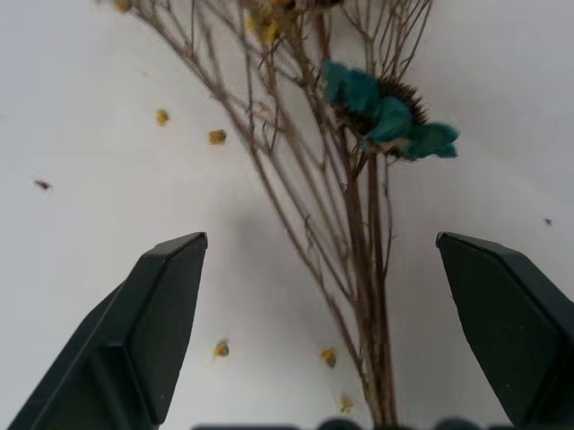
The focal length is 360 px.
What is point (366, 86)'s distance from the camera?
0.104 metres

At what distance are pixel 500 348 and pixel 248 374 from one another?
0.267 feet

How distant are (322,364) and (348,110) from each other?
8.7 centimetres

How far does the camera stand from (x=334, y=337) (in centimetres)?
12.5

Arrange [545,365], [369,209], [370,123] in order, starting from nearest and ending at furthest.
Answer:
[545,365] → [370,123] → [369,209]

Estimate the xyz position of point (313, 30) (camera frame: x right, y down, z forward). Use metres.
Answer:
(0.010, -0.076, 0.143)

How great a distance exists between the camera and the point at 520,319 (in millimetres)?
69

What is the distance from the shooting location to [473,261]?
8.7cm

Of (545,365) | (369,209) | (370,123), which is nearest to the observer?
(545,365)

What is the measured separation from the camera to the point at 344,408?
121 millimetres

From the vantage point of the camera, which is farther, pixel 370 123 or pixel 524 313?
pixel 370 123

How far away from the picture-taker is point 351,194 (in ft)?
0.443

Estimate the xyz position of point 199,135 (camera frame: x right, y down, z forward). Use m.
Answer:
(-0.036, -0.034, 0.145)

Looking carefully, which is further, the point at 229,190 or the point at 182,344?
the point at 229,190

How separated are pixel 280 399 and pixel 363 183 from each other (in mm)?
85

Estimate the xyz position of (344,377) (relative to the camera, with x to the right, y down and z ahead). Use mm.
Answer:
(20, 56, 123)

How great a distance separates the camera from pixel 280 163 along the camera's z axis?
141 millimetres

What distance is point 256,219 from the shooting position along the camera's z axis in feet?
0.447

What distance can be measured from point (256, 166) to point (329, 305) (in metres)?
0.061

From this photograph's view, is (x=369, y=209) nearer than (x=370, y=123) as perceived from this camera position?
No

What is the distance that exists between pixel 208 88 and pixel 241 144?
29 millimetres

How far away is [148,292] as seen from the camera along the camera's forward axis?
0.069m

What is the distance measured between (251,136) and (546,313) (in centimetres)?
11.3
